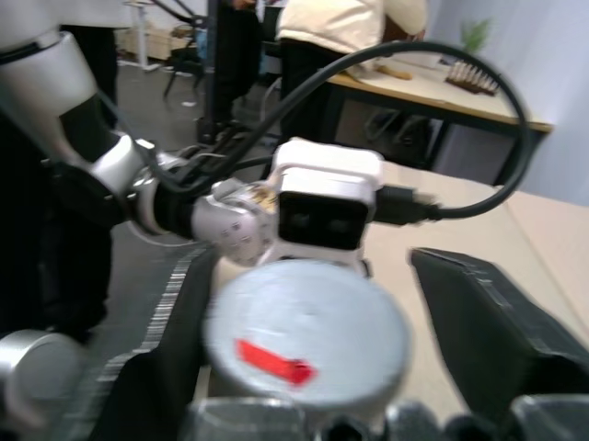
the spot at (392, 314) distance from viewpoint: 8.6 cm.
further back: the spot at (306, 330) or the spot at (46, 103): The spot at (46, 103).
straight-line distance the spot at (306, 330) to the spot at (148, 227): 24.2 cm.
